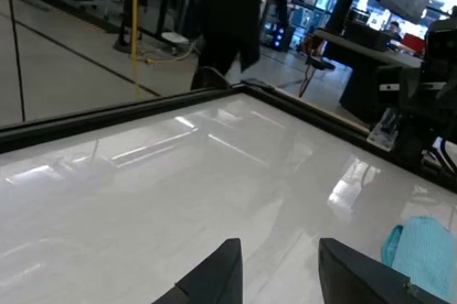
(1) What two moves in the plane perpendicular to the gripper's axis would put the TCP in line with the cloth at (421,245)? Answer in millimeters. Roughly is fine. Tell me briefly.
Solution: Move 174 mm to the right and 121 mm down.
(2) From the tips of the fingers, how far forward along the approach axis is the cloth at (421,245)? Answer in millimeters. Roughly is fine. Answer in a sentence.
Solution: The forward offset of the cloth at (421,245) from the gripper's fingertips along the approach axis is 241 mm.
